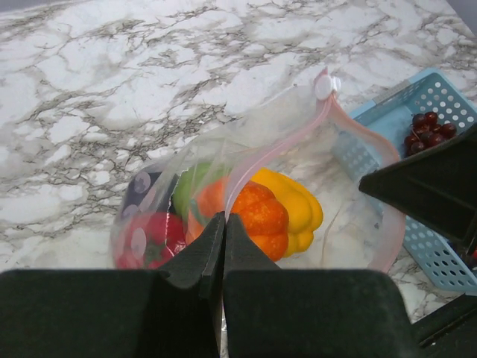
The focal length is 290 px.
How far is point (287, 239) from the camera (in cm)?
23.0
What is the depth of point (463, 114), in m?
0.46
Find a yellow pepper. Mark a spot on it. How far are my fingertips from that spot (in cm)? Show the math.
Where the fingertips would meet: at (227, 219), depth ≈ 14.9 cm
Yellow pepper: at (302, 205), depth ≈ 25.5 cm
Forward = object depth − fingertip depth = 25.5 − 14.9 = 10.6 cm
Right of the fingertips ≈ 6.0 cm
Down from the fingertips ≈ 0.1 cm
Total distance = √(forward² + right² + down²) = √(10.6² + 6.0² + 0.1²) = 12.2 cm
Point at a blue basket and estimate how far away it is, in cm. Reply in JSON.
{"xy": [428, 91], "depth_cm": 49.2}
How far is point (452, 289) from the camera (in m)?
0.40
